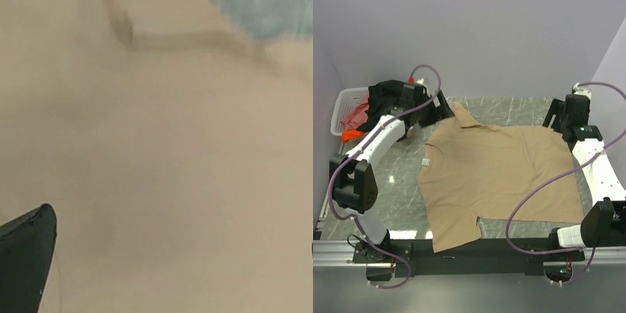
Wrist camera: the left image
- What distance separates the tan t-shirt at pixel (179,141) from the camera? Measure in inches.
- Depth: 14.4 inches.
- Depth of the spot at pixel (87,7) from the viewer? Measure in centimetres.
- Roughly 32.4 centimetres.
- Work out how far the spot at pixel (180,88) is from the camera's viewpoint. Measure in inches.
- That's 14.3 inches.
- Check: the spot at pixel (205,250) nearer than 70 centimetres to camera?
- Yes
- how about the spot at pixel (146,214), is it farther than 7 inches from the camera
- Yes
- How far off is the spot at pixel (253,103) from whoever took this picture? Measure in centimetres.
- It's about 39.8 centimetres away.
